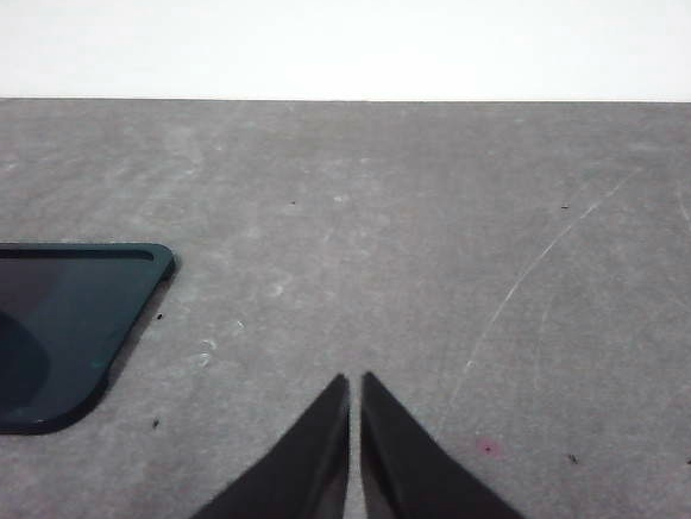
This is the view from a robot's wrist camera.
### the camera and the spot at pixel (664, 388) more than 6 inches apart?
yep

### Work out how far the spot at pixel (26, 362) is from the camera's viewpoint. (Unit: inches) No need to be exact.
Approximately 11 inches.

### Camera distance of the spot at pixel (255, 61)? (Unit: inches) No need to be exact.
Approximately 25 inches.

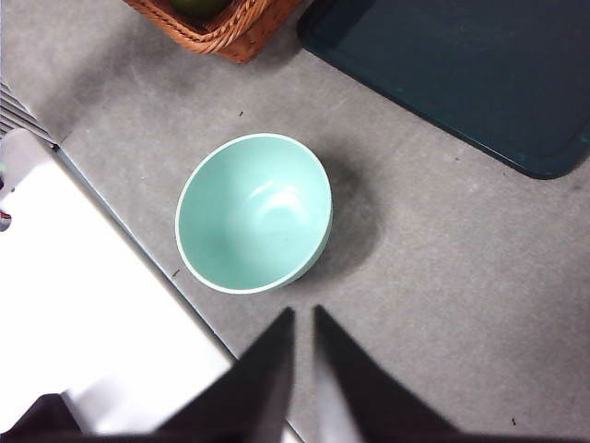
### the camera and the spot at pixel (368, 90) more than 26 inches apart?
nope

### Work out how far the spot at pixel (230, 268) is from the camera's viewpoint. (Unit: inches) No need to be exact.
Approximately 13 inches.

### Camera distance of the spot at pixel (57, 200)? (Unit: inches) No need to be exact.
Approximately 17 inches.

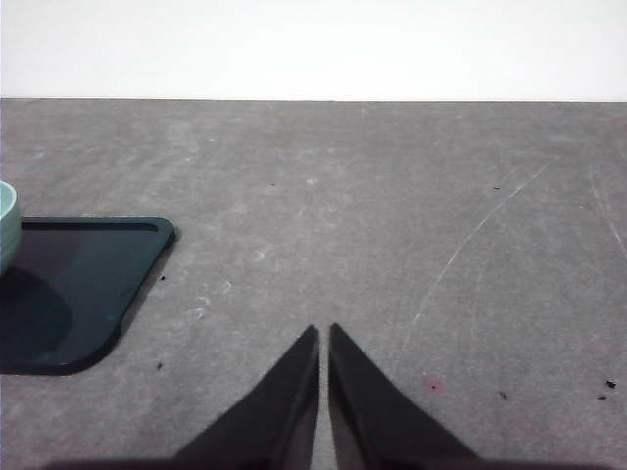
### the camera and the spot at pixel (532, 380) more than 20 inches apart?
nope

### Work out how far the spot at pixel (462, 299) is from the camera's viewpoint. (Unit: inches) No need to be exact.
Approximately 12 inches.

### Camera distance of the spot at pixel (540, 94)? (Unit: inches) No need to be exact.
Approximately 25 inches.

